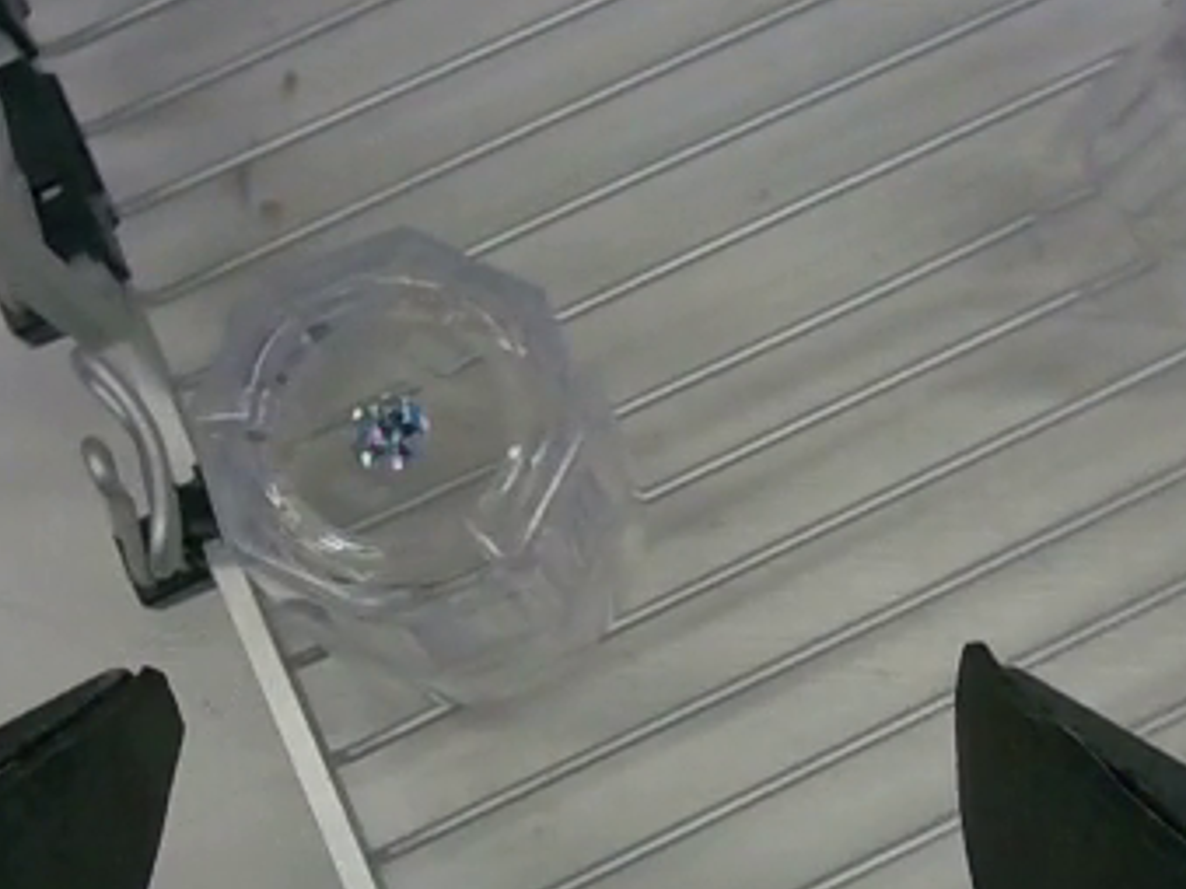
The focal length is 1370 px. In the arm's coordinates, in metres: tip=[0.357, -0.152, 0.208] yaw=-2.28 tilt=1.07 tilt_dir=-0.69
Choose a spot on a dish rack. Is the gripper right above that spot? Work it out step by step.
Dish rack: pixel (708, 12)
Going straight down, the gripper lands at: (619, 830)
Gap right in the image ≈ 0.026 m
Gap up in the image ≈ 0.221 m
Image right, in the arm's axes = (cos(yaw), sin(yaw)) = (cos(-2.28), sin(-2.28)) = (-0.651, -0.759)
Image up, in the arm's axes = (-sin(yaw), cos(yaw)) = (0.759, -0.651)
Move = gap right × image right + gap up × image up = 0.026 × (-0.651, -0.759) + 0.221 × (0.759, -0.651) = (0.151, -0.164) m
Target = tip + move = (0.357, -0.152) + (0.151, -0.164) = (0.508, -0.316) m
Distance to move = √(0.151² + (-0.164)²) = 0.223 m
Lined up (within 0.02 m)? 0.223 ≥ 0.02, so no
